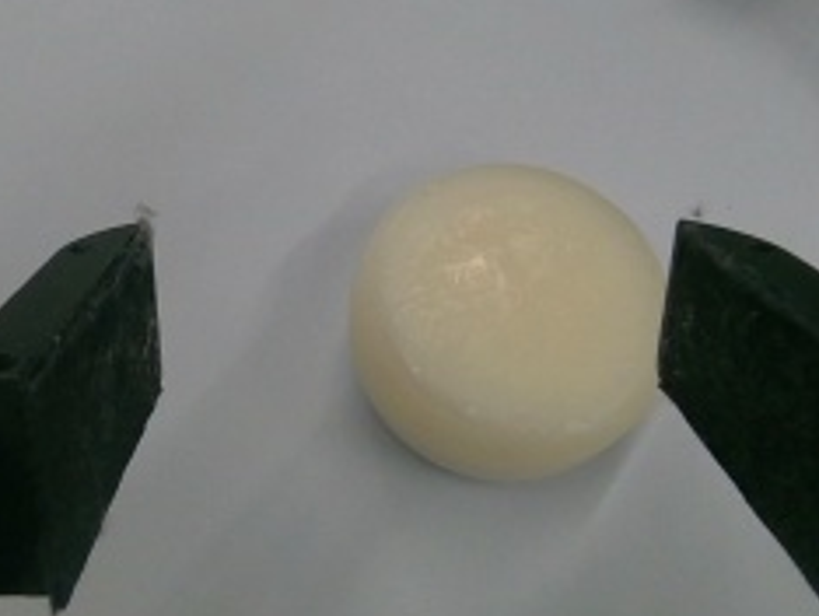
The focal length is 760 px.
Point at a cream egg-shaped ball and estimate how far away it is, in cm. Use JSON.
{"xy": [509, 271], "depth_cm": 15.4}
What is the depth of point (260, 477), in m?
0.167
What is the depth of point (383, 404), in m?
0.154
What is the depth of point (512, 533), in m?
0.162
